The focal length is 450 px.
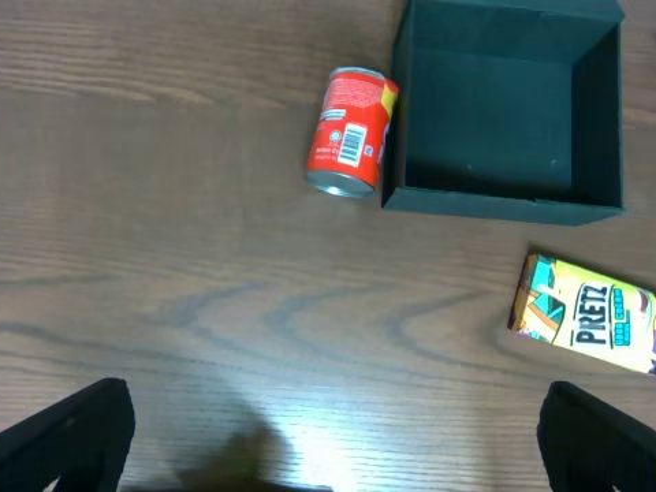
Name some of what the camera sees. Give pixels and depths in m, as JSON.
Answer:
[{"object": "red can", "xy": [353, 131], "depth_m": 0.388}, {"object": "Pretz packet", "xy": [596, 317], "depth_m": 0.407}]

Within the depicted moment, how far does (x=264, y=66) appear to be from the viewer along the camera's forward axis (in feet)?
1.53

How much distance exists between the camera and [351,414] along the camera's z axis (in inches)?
16.71

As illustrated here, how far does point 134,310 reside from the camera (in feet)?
1.41

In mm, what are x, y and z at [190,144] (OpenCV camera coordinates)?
(-140, -104, 453)

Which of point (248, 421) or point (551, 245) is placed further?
point (551, 245)

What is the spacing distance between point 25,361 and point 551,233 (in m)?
0.53

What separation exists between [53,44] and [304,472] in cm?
50.0

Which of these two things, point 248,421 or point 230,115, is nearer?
point 248,421

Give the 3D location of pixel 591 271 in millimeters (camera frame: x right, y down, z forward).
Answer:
(271, 26, 451)

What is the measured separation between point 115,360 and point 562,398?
16.82 inches

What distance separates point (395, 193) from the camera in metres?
0.39

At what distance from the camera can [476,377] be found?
0.43 meters

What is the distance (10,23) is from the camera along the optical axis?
0.46 metres

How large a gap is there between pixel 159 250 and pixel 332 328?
187mm

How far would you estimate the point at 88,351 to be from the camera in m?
0.42

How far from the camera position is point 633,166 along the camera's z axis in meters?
0.47

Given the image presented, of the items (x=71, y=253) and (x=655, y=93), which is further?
(x=655, y=93)
